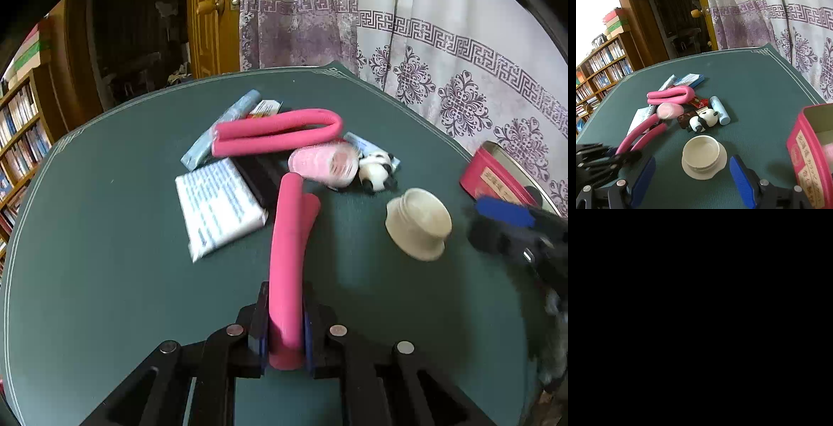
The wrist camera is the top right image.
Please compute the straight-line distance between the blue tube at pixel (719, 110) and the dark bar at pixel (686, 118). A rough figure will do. 60 mm.
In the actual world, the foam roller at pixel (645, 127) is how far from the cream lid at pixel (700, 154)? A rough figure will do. 113 mm.
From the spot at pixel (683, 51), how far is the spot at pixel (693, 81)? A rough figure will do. 2953 mm.
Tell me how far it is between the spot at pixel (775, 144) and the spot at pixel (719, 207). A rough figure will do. 120 mm.
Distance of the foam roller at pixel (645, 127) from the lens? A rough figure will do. 205 mm.
